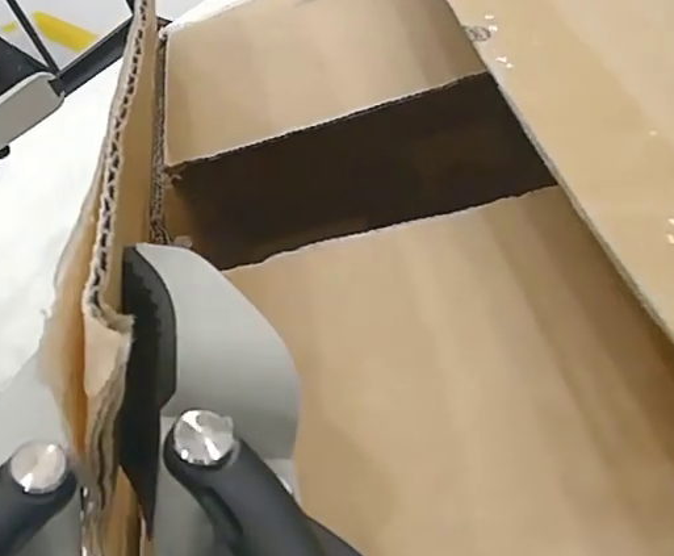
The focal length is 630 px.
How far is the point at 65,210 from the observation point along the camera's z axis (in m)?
0.543

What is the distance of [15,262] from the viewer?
51.2cm

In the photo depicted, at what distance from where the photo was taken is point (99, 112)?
63.3cm

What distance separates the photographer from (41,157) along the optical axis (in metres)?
0.609

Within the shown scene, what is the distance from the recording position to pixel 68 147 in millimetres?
607

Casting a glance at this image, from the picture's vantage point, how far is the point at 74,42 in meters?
1.985
